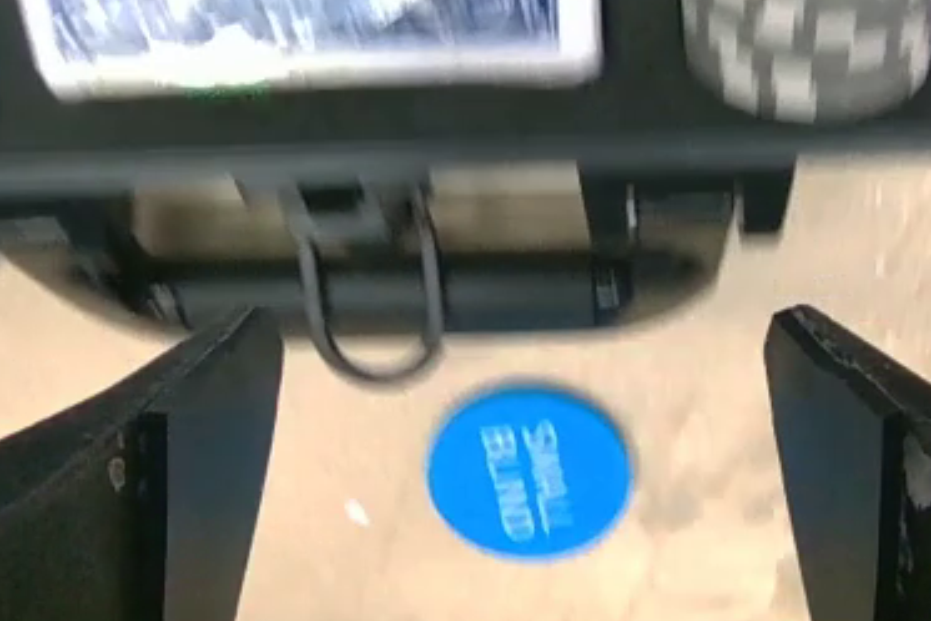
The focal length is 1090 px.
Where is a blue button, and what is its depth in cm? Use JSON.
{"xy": [532, 460], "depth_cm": 26.9}
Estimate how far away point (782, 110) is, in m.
0.162
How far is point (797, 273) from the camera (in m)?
0.247
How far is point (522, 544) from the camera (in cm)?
28.0
